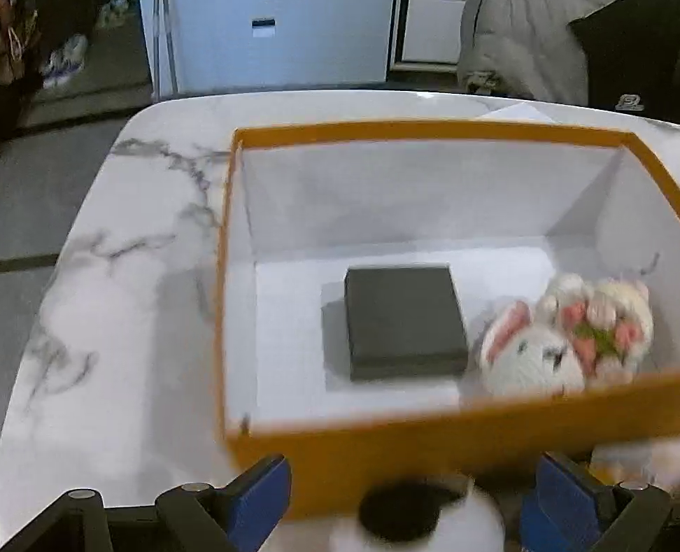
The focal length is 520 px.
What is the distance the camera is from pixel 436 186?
0.354m

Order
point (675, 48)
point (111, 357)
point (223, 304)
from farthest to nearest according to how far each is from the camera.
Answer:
point (675, 48) → point (111, 357) → point (223, 304)

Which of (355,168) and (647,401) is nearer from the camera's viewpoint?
(647,401)

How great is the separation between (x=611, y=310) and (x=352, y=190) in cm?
18.2

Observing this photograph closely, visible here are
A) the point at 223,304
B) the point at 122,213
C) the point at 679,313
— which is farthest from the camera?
the point at 122,213

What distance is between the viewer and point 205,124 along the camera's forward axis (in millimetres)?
512

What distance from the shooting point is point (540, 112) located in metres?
0.503

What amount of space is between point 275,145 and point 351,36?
4.845 ft

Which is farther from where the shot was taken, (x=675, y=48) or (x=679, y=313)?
(x=675, y=48)

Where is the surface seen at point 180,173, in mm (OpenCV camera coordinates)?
(-148, -95, 457)

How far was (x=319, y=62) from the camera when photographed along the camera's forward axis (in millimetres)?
1658

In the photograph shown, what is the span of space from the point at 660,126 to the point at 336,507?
554 millimetres

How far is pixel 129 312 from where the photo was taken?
0.352 m

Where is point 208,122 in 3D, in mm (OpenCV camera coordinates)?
(-139, -160, 514)

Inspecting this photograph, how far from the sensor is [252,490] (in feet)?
0.340

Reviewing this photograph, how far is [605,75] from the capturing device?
732 mm

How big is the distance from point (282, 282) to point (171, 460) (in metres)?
0.137

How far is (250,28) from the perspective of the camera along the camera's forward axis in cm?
153.2

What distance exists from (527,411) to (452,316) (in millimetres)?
116

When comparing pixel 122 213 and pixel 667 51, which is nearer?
pixel 122 213

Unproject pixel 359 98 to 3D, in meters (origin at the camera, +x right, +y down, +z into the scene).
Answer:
(0.016, -0.187, 0.526)

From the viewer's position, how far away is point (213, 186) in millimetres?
440

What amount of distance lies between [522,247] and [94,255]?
0.340m
